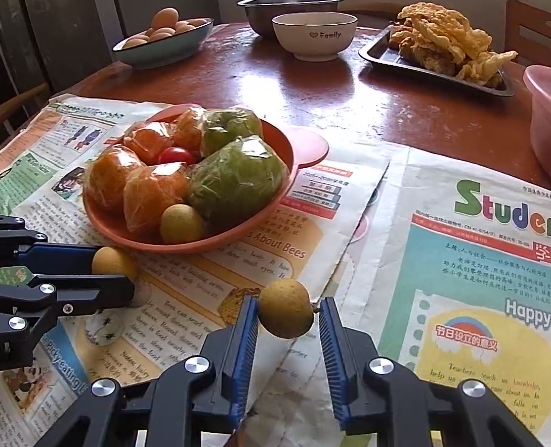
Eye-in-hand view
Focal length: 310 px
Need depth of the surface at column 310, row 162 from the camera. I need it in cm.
17.7 cm.
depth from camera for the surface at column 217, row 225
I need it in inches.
6.3 in.
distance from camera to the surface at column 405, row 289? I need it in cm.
14.4 cm.
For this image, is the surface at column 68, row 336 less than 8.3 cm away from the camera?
No.
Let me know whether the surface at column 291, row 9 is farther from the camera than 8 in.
Yes.
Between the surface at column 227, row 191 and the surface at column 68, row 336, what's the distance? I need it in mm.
125 mm.
